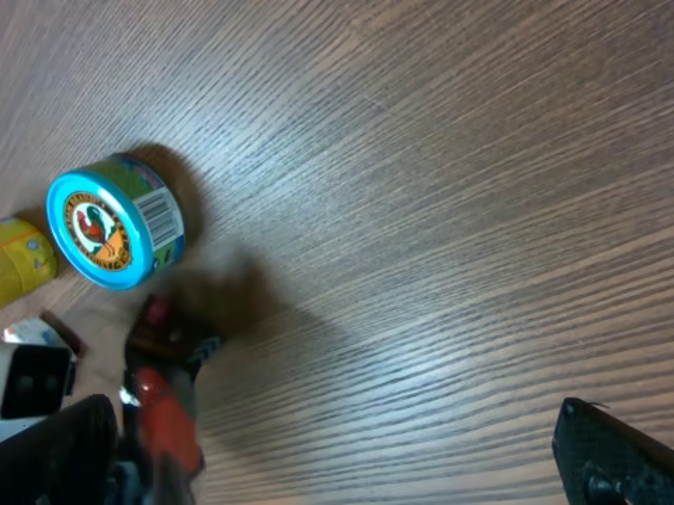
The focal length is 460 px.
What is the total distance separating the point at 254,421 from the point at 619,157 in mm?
277

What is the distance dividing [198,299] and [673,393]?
0.841 feet

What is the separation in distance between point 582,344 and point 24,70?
33.6 centimetres

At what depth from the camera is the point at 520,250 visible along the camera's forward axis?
197mm

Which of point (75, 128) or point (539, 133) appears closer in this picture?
point (539, 133)

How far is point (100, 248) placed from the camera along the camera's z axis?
257mm

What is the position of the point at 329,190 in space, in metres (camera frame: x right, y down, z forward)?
(-0.004, -0.030, 0.221)

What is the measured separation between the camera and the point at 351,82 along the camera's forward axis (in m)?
0.193

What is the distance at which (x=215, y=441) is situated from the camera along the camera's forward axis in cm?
35.9

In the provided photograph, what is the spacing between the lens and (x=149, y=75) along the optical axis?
232mm

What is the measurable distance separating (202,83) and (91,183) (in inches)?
3.09

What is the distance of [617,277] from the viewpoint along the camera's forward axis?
186mm

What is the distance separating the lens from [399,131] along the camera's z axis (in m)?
0.195

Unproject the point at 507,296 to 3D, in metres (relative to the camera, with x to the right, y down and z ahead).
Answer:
(0.078, 0.020, 0.209)

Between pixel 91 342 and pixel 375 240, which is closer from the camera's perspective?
pixel 375 240

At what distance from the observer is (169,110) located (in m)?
0.237

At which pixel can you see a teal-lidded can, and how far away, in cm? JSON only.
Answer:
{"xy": [113, 222], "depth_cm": 24.4}

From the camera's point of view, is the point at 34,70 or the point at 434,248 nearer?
the point at 434,248
